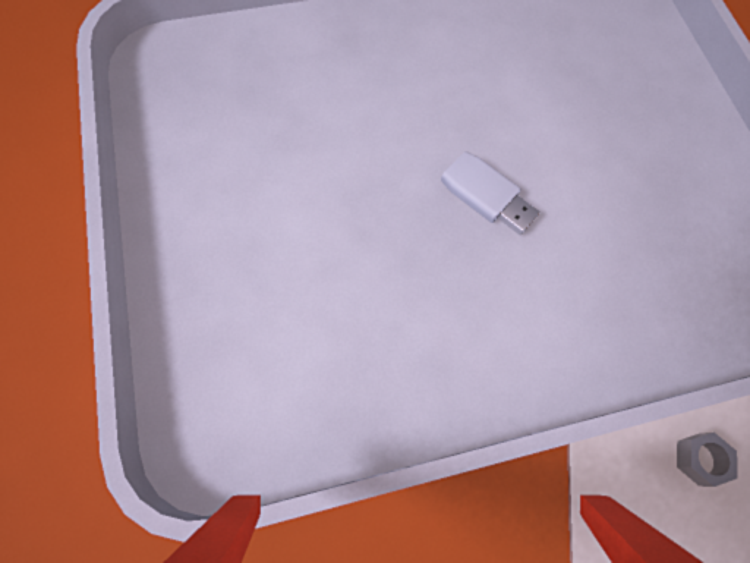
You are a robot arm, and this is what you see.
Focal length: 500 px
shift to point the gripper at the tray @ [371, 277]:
1.4 cm left, 5.5 cm up
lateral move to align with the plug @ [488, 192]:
3.4 cm right
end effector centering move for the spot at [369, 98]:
1.5 cm left, 13.5 cm up
